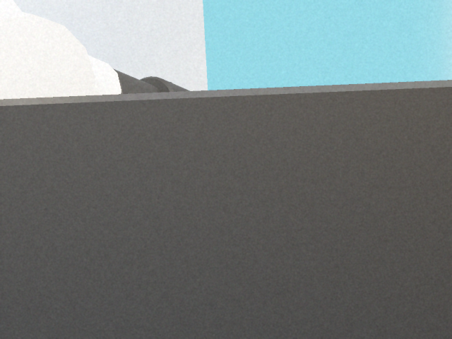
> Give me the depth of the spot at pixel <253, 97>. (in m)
0.465 m.
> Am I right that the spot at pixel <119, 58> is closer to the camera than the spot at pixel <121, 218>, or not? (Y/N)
N.
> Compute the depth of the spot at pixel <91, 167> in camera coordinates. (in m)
0.479 m.
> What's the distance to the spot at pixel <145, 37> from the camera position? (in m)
5.933 m.
